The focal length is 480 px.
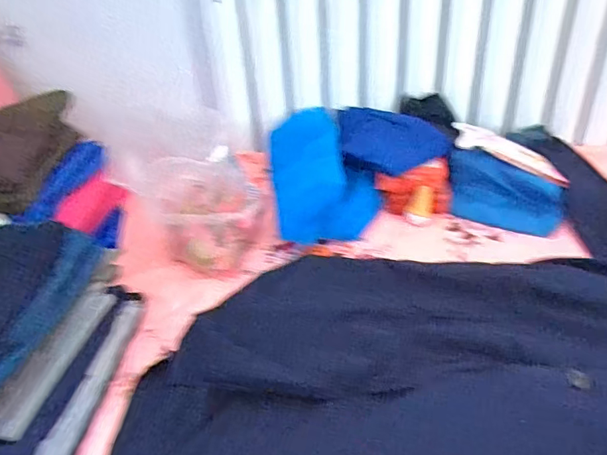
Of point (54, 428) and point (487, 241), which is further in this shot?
point (487, 241)

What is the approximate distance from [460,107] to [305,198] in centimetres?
44.1

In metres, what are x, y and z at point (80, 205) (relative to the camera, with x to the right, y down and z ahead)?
(-0.390, -0.038, 0.866)

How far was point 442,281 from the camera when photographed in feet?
2.293

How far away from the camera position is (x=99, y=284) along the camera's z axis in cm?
67.9

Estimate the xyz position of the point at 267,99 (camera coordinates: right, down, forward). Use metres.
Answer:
(-0.081, -0.289, 1.081)

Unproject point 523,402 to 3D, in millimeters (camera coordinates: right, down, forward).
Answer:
(250, 199, 525)

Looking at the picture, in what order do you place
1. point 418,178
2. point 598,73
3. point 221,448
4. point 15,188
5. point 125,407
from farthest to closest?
1. point 598,73
2. point 418,178
3. point 15,188
4. point 125,407
5. point 221,448

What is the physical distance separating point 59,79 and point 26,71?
4.93 inches

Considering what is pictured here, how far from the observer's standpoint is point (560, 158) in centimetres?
95.9

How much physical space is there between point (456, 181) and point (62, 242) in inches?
25.93

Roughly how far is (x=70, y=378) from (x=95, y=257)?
167 mm

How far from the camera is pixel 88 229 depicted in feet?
2.882

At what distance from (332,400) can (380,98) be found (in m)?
0.723

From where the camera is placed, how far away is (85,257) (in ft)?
2.129

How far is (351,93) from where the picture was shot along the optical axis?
1.062 meters

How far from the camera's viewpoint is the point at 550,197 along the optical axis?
812 millimetres

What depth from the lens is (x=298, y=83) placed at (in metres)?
1.057

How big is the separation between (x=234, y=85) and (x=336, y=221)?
443mm

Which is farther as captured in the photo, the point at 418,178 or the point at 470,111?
the point at 470,111

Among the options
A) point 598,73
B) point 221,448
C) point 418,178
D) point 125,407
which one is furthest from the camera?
point 598,73

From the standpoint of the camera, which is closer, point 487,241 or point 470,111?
point 487,241

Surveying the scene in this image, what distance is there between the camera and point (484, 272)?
709 millimetres
